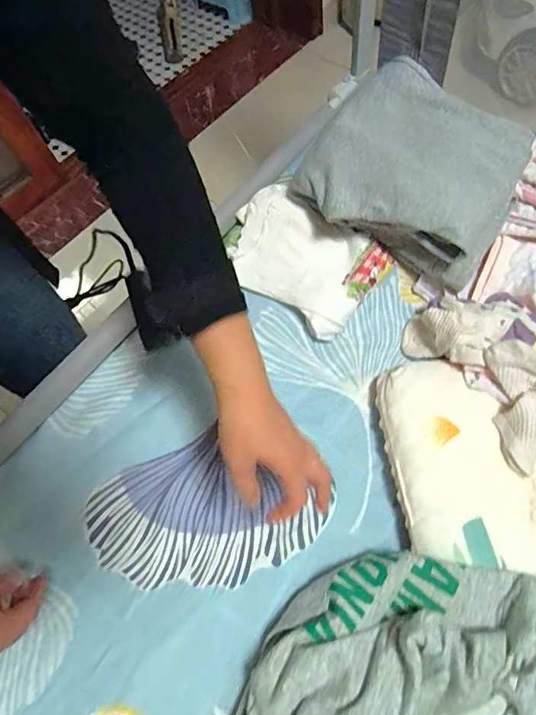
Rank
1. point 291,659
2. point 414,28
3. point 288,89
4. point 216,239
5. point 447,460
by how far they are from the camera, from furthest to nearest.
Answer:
point 288,89 > point 414,28 > point 447,460 > point 291,659 > point 216,239

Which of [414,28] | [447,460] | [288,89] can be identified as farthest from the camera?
[288,89]

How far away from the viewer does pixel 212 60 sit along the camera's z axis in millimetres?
1689

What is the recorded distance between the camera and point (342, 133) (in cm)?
53.9

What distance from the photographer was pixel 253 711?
1.473 ft

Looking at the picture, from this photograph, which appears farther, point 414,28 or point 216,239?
point 414,28

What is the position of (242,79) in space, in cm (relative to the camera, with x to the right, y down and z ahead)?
(-9.9, -109.8, 166.2)

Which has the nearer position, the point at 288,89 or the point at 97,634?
the point at 97,634

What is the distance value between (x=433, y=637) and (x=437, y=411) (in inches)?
8.49

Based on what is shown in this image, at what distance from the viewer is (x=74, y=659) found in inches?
20.56

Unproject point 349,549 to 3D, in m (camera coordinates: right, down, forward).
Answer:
(0.094, 0.210, 0.534)

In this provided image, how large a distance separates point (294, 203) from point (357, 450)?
1.089 feet

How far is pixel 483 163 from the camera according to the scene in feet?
1.69

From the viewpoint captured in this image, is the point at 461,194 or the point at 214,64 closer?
the point at 461,194

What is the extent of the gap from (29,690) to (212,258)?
1.546 ft

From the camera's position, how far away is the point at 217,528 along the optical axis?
55.1 centimetres

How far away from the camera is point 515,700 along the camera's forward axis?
0.41 m

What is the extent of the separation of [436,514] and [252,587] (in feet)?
0.69

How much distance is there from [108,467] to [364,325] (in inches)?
14.16

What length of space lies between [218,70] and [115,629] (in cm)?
186.0

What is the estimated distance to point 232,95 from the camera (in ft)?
5.63

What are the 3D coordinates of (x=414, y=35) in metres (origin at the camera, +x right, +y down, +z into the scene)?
(0.226, -0.497, 0.621)

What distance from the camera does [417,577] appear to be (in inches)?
17.90
